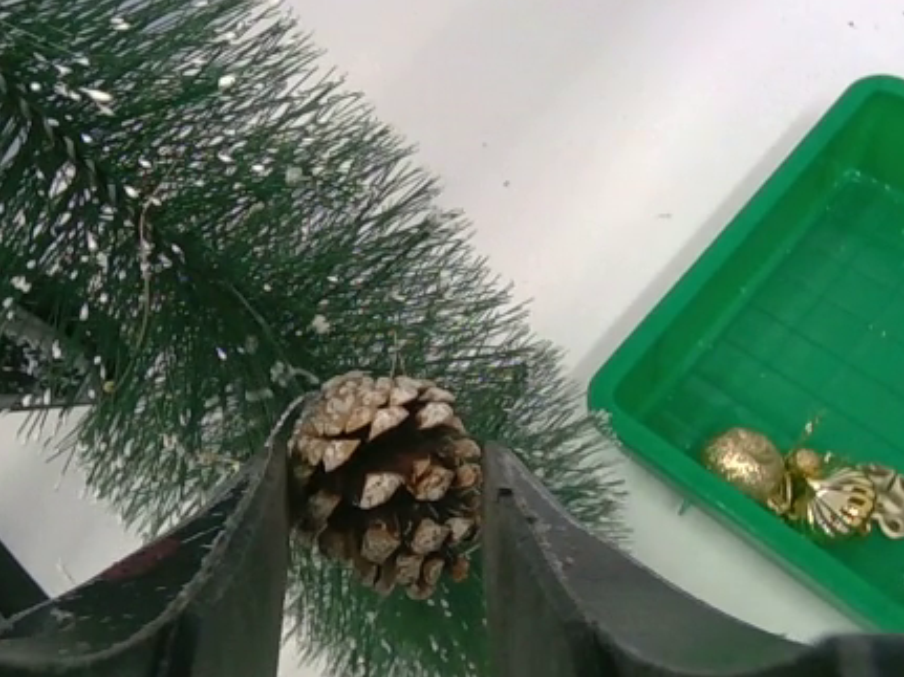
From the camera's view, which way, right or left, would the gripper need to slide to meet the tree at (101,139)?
left
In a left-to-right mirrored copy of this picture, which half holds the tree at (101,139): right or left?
right
